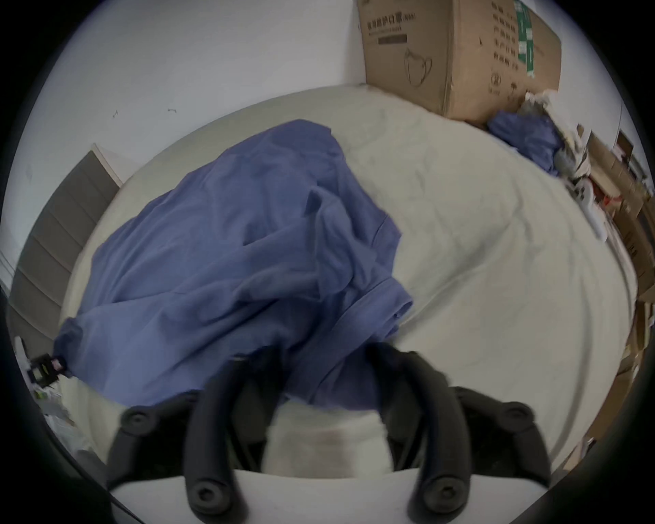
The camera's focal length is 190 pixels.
Report the depth value at pixel (431, 137). Measure in inches.
Answer:
9.4 inches
Of pixel (386, 176) and pixel (373, 338), which sits deeper in the scene?
Answer:
pixel (386, 176)
Quick one: depth of pixel (239, 344)? Measure in inches.
Answer:
6.2 inches
I need to know if pixel (467, 354) is closer than 2 inches to the camera.
Answer:
no
Report the depth value at pixel (182, 371). Measure in inches.
Answer:
5.7 inches
How far away from the viewer does pixel (194, 338) sit? Measure in inches.
Answer:
6.3 inches
